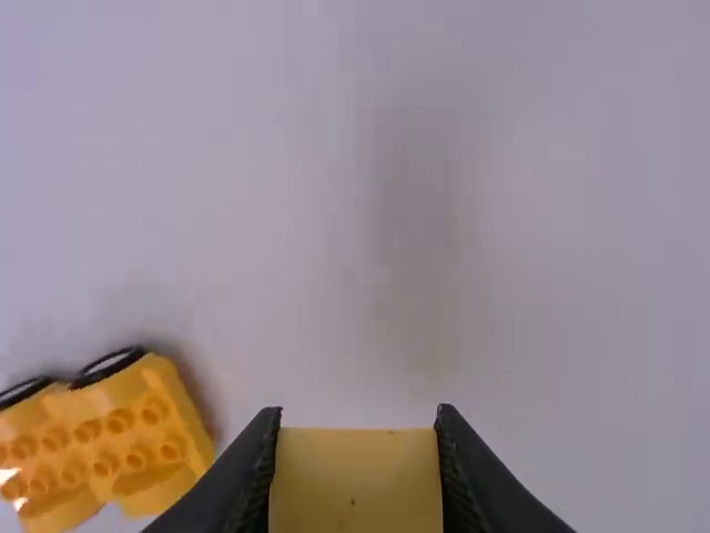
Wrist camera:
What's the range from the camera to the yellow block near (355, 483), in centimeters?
~8.3 cm.
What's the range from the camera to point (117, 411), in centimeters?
~16.5 cm.
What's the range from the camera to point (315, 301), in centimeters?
~17.0 cm.
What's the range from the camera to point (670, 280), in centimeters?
~15.2 cm.
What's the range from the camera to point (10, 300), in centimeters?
~18.8 cm.
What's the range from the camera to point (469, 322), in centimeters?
~16.4 cm.
